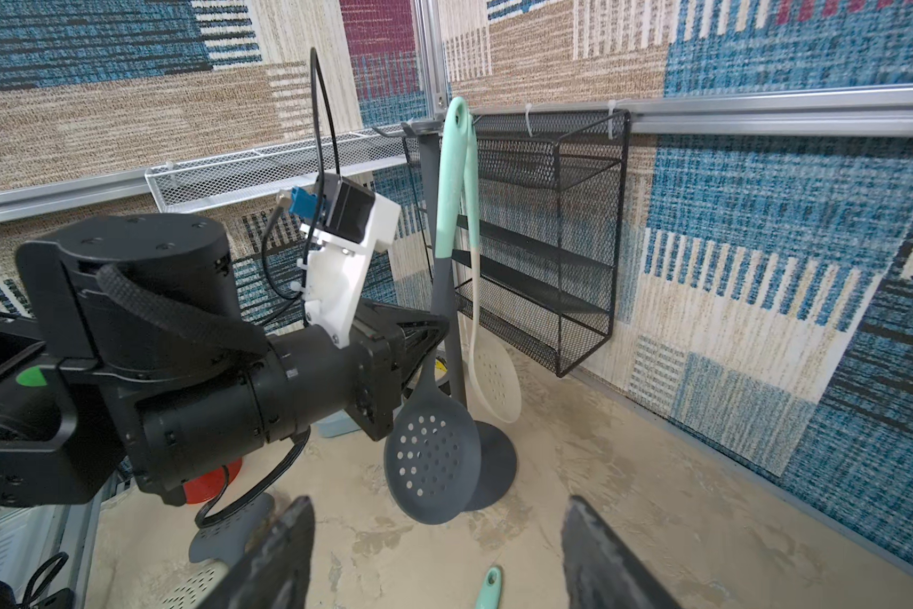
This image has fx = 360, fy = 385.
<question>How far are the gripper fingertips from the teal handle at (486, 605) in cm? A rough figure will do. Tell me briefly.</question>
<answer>Estimated at 35 centimetres.</answer>
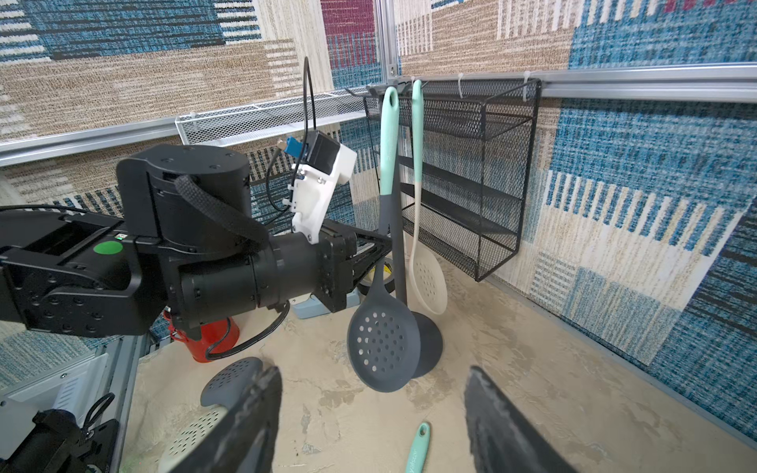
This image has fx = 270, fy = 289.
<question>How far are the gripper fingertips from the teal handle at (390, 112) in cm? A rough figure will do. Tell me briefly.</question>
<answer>Estimated at 25 centimetres.</answer>
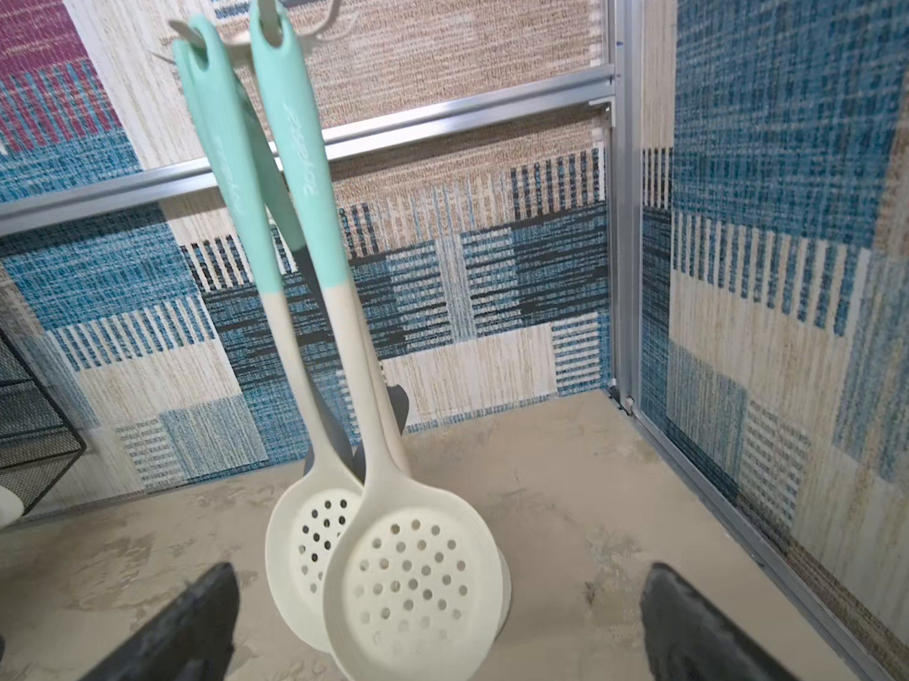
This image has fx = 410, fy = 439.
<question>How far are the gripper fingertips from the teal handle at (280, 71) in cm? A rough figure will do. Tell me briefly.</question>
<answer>Estimated at 19 centimetres.</answer>
